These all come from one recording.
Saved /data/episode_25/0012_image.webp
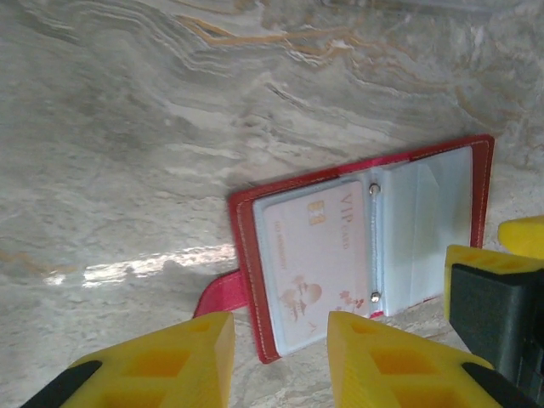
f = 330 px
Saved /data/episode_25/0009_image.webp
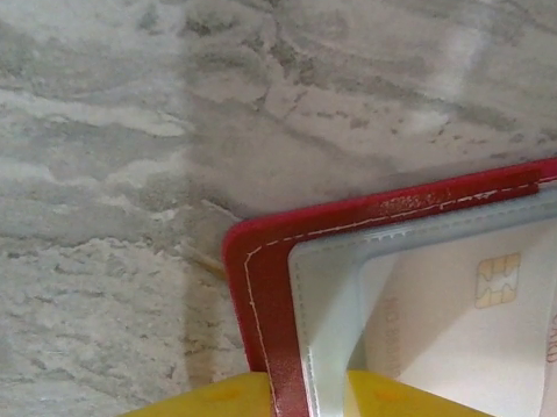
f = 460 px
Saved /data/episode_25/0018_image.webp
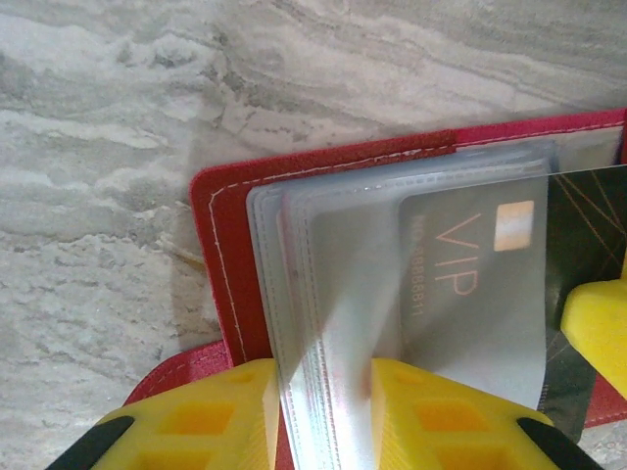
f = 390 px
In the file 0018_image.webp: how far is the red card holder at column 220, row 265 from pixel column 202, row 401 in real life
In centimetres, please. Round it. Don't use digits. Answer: three centimetres
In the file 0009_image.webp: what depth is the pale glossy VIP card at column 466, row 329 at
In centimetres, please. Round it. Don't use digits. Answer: nine centimetres
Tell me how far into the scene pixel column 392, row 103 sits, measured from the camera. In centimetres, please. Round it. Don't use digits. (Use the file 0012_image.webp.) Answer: seventeen centimetres
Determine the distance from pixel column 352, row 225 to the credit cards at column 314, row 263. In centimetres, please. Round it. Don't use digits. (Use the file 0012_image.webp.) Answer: three centimetres
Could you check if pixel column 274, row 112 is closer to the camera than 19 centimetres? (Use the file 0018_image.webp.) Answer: yes
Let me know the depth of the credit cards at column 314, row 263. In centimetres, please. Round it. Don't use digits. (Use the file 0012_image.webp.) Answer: eighteen centimetres
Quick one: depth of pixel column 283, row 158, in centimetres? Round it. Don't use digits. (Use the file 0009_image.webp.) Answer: seven centimetres
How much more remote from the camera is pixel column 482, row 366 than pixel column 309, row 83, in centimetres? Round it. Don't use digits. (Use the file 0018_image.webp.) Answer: two centimetres
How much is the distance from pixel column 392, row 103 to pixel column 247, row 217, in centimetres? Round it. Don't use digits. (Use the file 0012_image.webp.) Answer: nine centimetres
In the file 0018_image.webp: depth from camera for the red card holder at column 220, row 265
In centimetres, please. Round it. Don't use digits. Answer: eight centimetres
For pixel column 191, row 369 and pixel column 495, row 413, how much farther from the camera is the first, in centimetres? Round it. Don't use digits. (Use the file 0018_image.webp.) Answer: three centimetres
